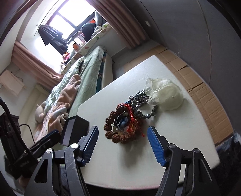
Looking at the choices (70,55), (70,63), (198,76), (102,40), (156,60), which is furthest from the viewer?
(70,55)

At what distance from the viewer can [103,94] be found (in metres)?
0.37

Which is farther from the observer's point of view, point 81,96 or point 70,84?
point 70,84

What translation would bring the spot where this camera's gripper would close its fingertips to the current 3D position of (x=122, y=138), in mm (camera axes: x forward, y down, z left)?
(44, 30, -1)

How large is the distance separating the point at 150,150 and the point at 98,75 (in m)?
0.87

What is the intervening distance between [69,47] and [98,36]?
1.29m

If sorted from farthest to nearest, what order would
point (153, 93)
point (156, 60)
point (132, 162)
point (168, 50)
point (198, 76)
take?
1. point (168, 50)
2. point (198, 76)
3. point (156, 60)
4. point (153, 93)
5. point (132, 162)

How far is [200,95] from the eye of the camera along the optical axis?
0.48 m

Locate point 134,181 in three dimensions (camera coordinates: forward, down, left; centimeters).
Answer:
(13.1, 15.0, -2.4)

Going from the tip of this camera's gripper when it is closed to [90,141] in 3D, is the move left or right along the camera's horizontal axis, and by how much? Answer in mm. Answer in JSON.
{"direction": "left", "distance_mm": 33}

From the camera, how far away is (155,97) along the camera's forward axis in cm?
18.8

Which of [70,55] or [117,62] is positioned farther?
[70,55]

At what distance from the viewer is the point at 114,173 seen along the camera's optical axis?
16.5cm

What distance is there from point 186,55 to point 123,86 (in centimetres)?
72.6

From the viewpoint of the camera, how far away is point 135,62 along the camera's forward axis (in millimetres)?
1208

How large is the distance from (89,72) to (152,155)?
0.80 meters

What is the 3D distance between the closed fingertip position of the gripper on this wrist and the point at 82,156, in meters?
0.07

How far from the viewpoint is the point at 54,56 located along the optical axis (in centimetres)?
176.3

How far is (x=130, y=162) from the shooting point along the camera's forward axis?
0.533 feet

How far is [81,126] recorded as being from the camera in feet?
0.98

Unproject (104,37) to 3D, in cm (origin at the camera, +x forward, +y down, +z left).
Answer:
(133.7, -119.8, 31.2)

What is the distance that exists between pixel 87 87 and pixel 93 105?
304mm

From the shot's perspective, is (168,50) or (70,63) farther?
(70,63)

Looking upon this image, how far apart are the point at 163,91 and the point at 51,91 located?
2.73 metres

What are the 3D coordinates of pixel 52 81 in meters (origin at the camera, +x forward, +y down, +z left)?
(1.761, -0.536, 1.706)

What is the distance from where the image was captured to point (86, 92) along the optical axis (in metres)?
0.58

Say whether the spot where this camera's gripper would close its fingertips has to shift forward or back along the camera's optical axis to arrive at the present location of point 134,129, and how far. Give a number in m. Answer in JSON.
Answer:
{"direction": "forward", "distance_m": 0.048}
